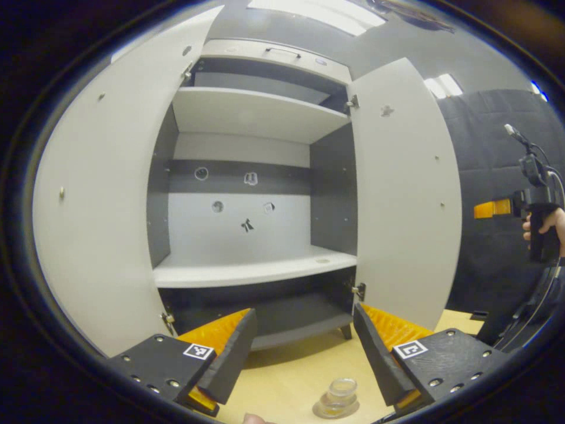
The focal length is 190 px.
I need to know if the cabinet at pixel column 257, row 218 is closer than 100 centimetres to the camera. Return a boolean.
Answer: true
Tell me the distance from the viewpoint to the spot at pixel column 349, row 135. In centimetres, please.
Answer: Somewhere near 49.4 centimetres.
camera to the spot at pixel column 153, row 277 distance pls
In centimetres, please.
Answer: Depth: 26.9 centimetres.
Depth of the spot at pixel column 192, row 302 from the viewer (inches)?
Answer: It's about 20.3 inches away.
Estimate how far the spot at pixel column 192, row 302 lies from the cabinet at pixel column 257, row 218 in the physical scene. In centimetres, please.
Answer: It comes to 41.1 centimetres.
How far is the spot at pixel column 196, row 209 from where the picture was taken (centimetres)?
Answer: 57.3 centimetres or so.
